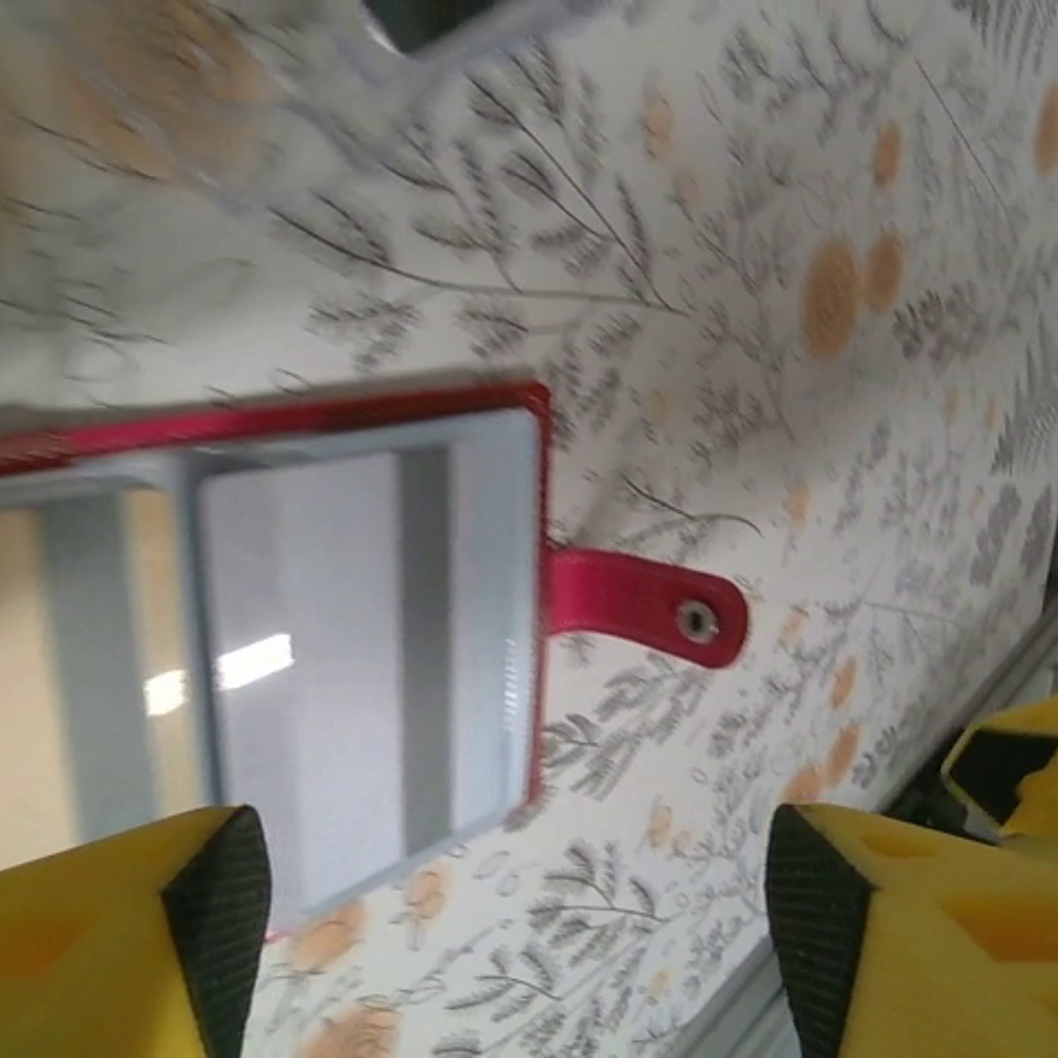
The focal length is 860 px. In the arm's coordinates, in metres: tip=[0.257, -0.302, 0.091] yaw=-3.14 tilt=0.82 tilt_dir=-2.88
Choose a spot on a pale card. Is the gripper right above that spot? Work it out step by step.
Pale card: at (342, 640)
Where the gripper would land: (218, 670)
Gap right in the picture ≈ 0.024 m
Gap up in the picture ≈ -0.002 m
Picture right, in the arm's axes = (cos(yaw), sin(yaw)) = (cos(-3.14), sin(-3.14)) = (-1.000, -0.002)
Picture up, in the arm's axes = (-sin(yaw), cos(yaw)) = (0.002, -1.000)
Move = gap right · picture right + gap up · picture up = 0.024 · (-1.000, -0.002) + (-0.002) · (0.002, -1.000) = (-0.024, 0.002) m
Goal = tip + move = (0.257, -0.302) + (-0.024, 0.002) = (0.233, -0.300) m
Length of the move = √((-0.024)² + 0.002²) = 0.024 m
Lined up (within 0.02 m)? 0.024 ≥ 0.02, so no
